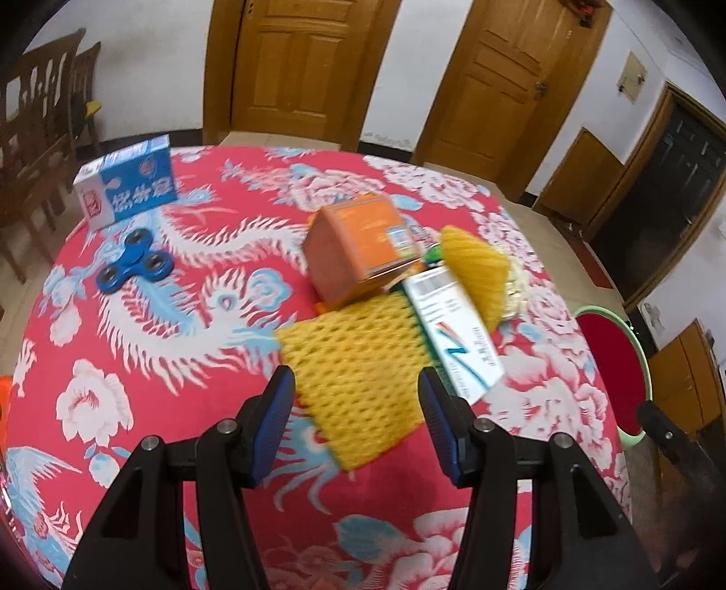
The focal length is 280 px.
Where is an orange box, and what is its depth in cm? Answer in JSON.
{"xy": [359, 245], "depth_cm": 13.1}
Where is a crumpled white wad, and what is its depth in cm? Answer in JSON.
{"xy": [515, 291], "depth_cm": 20.3}
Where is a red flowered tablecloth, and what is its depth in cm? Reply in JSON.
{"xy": [136, 363], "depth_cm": 13.4}
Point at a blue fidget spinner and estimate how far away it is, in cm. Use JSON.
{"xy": [134, 266], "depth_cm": 16.5}
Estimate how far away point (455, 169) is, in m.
1.91
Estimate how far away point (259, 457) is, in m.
0.07
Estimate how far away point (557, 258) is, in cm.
155.2
